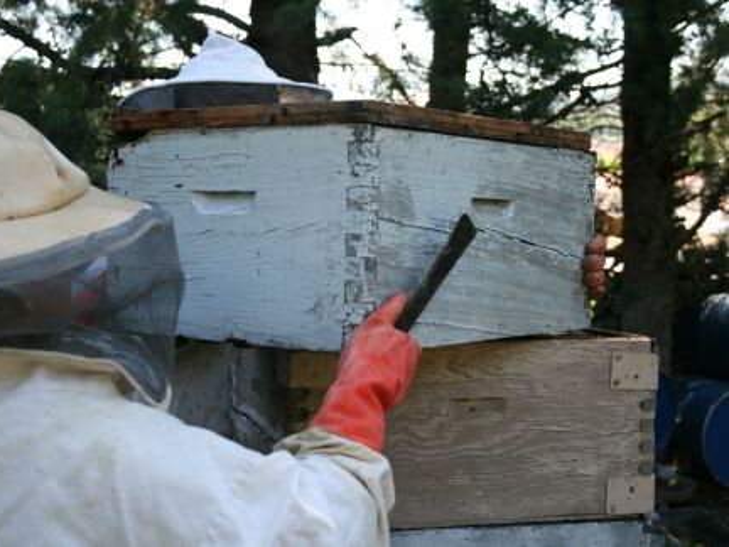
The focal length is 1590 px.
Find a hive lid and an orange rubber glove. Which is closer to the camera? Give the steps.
Hive lid: pixel (345, 115), depth ~ 196.3 cm
Orange rubber glove: pixel (370, 377), depth ~ 178.3 cm
Depths: 178.3 < 196.3
Answer: orange rubber glove
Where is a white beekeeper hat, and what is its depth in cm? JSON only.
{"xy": [225, 81], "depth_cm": 238.1}
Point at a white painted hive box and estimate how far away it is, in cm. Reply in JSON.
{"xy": [361, 216], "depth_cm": 196.8}
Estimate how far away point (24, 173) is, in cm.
162.2
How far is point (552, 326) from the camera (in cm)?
220.3
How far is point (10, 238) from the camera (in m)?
1.579
